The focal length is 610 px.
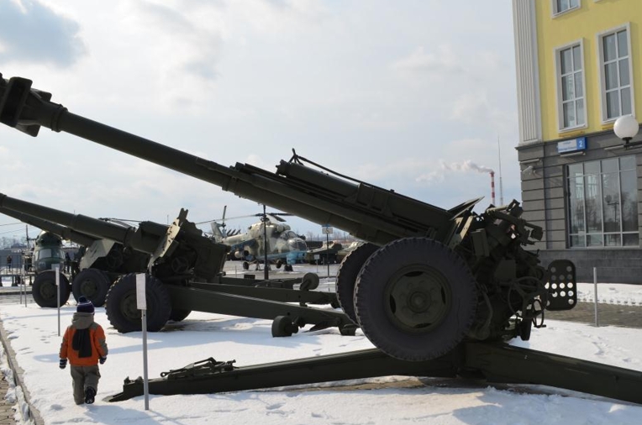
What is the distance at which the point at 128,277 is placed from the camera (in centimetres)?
1056

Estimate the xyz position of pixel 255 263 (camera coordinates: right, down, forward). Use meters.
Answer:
(-4.57, 3.54, 42.13)

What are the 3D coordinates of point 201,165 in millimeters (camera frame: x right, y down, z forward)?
(-1121, -443, 5721)

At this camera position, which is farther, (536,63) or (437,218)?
(536,63)

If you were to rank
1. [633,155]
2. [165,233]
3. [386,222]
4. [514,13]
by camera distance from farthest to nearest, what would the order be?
[514,13] → [633,155] → [165,233] → [386,222]

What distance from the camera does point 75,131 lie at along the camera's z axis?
5.86 metres

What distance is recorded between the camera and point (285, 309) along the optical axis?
9559mm

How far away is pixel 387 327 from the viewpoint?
4.55 metres

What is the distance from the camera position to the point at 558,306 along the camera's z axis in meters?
5.12

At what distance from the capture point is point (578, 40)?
18.4m

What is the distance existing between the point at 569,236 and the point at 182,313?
1265 cm

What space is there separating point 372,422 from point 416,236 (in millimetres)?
1680

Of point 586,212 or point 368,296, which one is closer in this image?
point 368,296

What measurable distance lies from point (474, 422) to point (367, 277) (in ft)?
4.20

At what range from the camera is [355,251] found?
5777mm

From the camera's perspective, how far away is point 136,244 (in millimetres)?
11941

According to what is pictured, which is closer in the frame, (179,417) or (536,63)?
(179,417)

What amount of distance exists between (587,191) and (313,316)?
481 inches

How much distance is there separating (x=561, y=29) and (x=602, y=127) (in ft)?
11.9

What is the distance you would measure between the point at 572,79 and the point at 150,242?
14.0m

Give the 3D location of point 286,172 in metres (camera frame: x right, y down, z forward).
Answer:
(-0.30, -0.36, 5.46)

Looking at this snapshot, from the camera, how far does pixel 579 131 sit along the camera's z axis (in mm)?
18327

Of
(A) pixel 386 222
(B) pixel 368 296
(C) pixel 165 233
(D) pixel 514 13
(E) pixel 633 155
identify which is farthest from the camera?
(D) pixel 514 13
